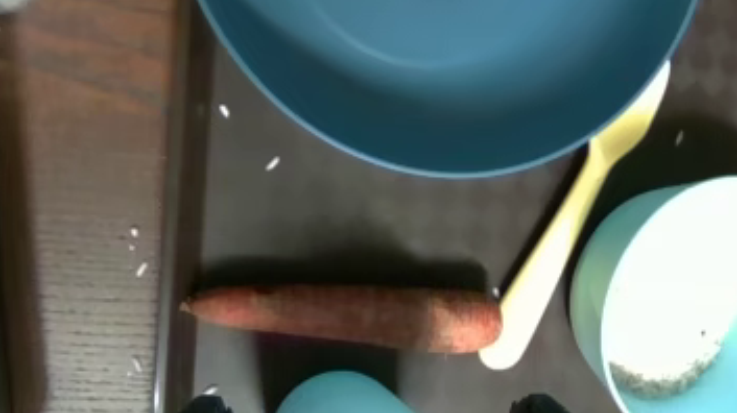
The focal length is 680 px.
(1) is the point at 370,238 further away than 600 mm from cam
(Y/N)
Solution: N
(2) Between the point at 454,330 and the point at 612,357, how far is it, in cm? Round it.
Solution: 9 cm
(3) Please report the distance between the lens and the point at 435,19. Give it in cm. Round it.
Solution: 28 cm
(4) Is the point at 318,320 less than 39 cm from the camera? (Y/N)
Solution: Y
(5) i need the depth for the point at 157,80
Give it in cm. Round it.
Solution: 26 cm
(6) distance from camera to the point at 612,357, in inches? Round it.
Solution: 12 in
